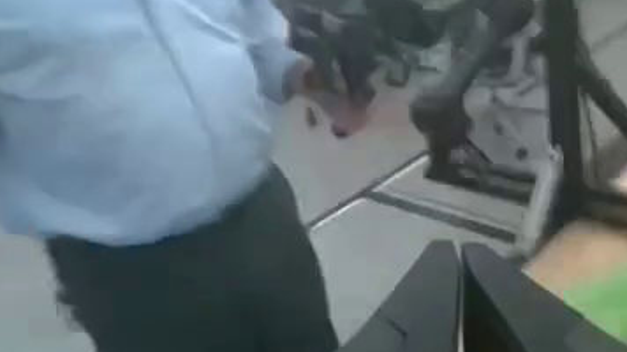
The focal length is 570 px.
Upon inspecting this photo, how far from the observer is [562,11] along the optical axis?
2.019 ft

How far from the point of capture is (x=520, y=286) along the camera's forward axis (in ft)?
0.263

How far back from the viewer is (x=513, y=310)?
72mm

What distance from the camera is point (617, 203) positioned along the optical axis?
0.721m

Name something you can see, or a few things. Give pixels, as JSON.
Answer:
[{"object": "light-blue shirt", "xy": [132, 62]}]

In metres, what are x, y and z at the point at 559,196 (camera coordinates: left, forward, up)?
(-0.345, 0.758, -0.028)

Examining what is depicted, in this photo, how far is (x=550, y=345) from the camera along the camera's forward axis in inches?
2.45

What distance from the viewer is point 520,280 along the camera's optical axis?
3.22 inches

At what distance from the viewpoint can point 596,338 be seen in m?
0.063

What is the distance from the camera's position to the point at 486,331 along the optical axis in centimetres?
7.8

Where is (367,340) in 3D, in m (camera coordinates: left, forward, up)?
(-0.006, 0.066, -0.019)
